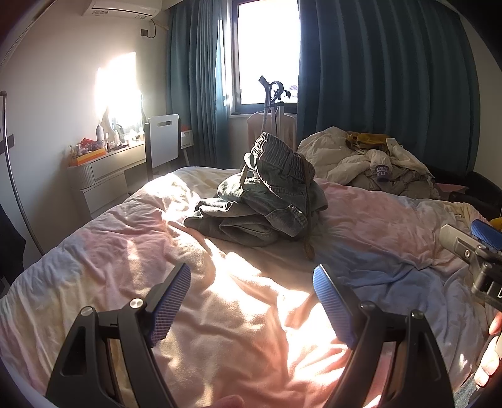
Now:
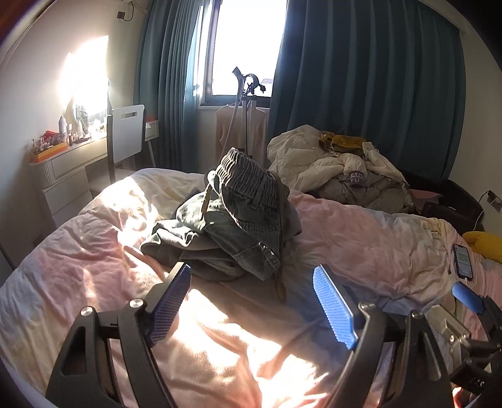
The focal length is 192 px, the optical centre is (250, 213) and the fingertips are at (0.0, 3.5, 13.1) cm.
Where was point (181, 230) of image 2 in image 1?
[221, 203]
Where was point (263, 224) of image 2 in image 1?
[291, 190]
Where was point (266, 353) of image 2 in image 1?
[295, 301]
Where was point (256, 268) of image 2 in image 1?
[286, 225]
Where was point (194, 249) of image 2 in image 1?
[233, 215]
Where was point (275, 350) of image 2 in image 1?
[304, 296]
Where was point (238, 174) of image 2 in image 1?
[269, 149]
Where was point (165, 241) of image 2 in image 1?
[207, 213]
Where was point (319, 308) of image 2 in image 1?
[345, 269]
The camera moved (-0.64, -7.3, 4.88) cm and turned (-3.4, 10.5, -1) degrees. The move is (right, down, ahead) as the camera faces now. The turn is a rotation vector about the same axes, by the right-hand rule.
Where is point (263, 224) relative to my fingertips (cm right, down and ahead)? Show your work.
Match in image 1: (291, 190)
Lens distortion: small
Corrected for the turn = (291, 190) rotated by (3.4, -10.5, 1) degrees = (256, 179)
Shift in y = 179 - 224 = -45 px
Pixels from centre = 179 - 213 = -34 px
Depth = (focal length × move down - pixels from centre × move ahead) / shift = (192 × (-7.3) - (-34) × 4.88) / (-45) = (-1401.6 - (-165.92)) / (-45) = -1235.68 / (-45) = 27.5 cm
Right of the camera = (x - centre x) × depth / focal length = (263 - 250) × 27.5 / 192 = 1.9 cm
Down from the camera = (y - centre y) × depth / focal length = (224 - 213) × 27.5 / 192 = 1.6 cm
From the fingertips = (right, down, depth) - fingertips = (1.9, 1.6, 27.5) - (0.0, 3.5, 13.1) = (1.9, -1.9, 14.4) cm
Between the fingers? no
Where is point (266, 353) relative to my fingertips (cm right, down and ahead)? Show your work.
Match in image 1: (295, 301)
Lens distortion: too large to triangulate
Estimated depth ≈ 19.1 cm
Right of the camera ≈ 2.0 cm
Down from the camera ≈ 17.5 cm
From the fingertips = (right, down, depth) - fingertips = (2.0, 17.5, 19.1) - (0.0, 3.5, 13.1) = (2.0, 14.0, 6.0) cm
Between the fingers? no
